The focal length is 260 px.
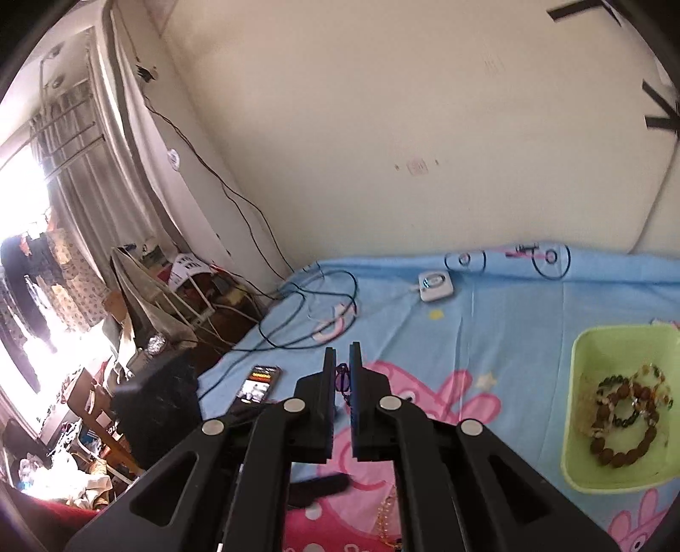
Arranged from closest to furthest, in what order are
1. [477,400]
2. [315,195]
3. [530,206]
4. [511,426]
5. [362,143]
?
[511,426], [477,400], [530,206], [362,143], [315,195]

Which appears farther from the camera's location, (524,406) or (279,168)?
(279,168)

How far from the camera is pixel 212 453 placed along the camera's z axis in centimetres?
5.3

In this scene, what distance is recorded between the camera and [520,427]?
0.197 m

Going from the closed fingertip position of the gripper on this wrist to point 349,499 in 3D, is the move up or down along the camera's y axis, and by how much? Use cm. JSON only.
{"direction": "down", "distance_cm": 19.2}

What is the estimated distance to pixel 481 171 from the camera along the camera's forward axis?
0.334 meters

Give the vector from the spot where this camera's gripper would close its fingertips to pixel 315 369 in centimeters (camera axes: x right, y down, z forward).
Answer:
(-4.7, 9.7, 30.1)

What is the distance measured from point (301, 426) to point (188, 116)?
0.896m

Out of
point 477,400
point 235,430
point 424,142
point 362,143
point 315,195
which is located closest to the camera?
point 235,430

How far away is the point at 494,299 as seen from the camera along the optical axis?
361mm

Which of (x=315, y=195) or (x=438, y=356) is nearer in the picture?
(x=438, y=356)

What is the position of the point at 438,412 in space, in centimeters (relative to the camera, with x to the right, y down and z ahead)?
(11.2, 14.1, 26.7)

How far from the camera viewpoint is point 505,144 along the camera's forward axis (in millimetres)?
280

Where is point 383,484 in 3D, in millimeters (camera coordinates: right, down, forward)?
(44, 207, 221)

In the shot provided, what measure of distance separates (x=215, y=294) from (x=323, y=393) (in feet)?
2.740

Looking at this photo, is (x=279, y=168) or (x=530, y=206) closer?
(x=530, y=206)

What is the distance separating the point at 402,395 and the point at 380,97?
454 mm

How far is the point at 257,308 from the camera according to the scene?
821mm

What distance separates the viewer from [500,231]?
0.375 m

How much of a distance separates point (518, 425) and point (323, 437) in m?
0.250

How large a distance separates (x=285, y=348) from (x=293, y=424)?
1.520 ft

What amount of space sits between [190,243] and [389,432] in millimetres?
1094

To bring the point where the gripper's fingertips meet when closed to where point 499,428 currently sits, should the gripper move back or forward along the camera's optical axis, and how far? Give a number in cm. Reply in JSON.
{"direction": "forward", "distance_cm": 8.1}

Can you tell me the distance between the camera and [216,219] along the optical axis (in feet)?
2.316

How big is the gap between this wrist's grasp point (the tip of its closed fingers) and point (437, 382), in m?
0.224

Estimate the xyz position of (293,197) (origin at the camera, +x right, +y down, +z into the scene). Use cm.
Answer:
(-12.3, -23.7, 63.1)

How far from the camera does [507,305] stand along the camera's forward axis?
33.7cm
